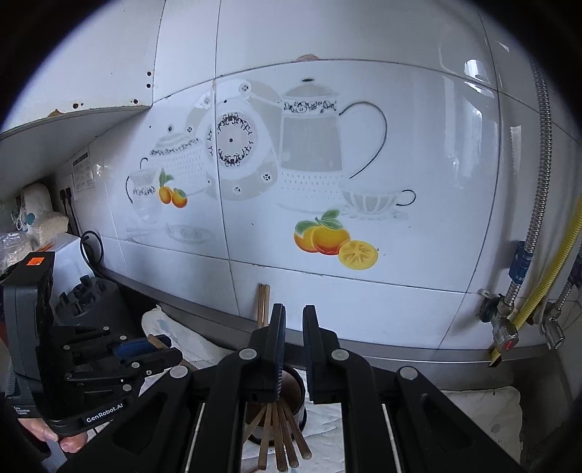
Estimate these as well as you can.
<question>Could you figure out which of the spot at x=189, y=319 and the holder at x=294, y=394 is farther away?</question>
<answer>spot at x=189, y=319</answer>
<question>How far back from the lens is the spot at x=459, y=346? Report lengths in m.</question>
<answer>0.254</answer>
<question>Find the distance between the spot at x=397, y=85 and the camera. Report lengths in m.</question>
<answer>0.155</answer>
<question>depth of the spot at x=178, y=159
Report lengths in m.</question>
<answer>0.264</answer>
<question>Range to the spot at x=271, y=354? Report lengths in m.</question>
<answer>0.078</answer>
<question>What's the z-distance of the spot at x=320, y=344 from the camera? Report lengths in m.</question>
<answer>0.086</answer>
